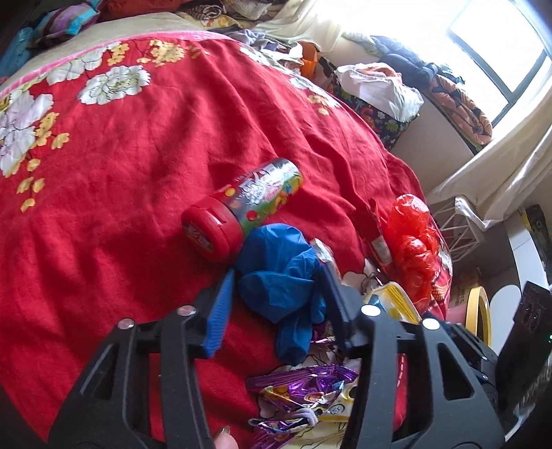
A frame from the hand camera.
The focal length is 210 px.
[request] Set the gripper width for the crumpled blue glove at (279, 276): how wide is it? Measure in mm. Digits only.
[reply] 40
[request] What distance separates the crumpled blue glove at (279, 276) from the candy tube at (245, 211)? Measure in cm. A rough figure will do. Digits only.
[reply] 4
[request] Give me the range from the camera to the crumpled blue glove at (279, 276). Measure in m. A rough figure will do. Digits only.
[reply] 0.11
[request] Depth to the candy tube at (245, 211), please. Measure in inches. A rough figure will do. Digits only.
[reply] 4
